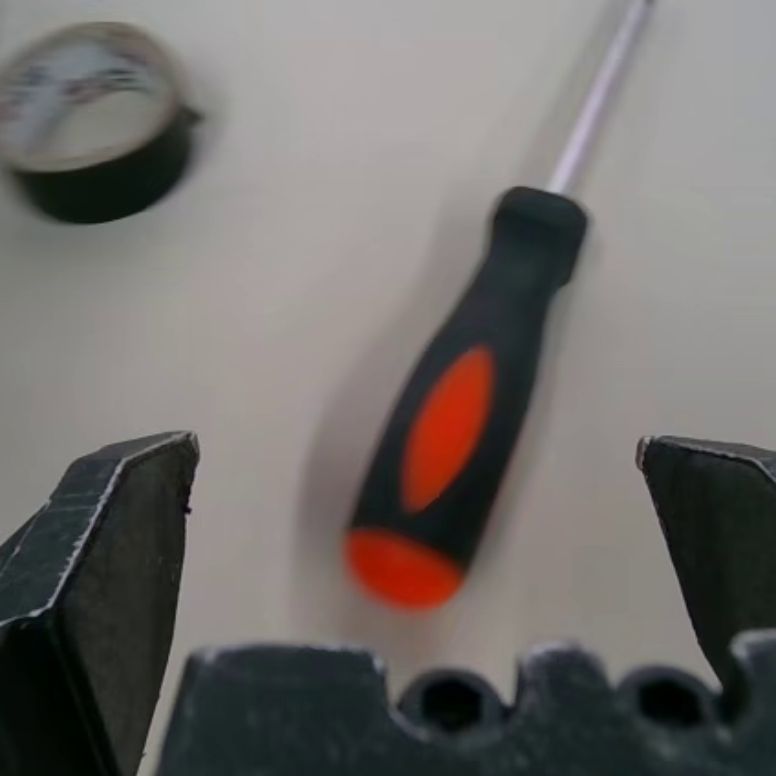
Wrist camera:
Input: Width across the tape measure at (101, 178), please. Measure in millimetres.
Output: 48 millimetres
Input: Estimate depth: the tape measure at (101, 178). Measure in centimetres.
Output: 17.2 centimetres
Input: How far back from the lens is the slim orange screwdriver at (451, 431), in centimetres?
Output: 13.9 centimetres
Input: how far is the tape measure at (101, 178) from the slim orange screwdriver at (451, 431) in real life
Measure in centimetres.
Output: 10.7 centimetres
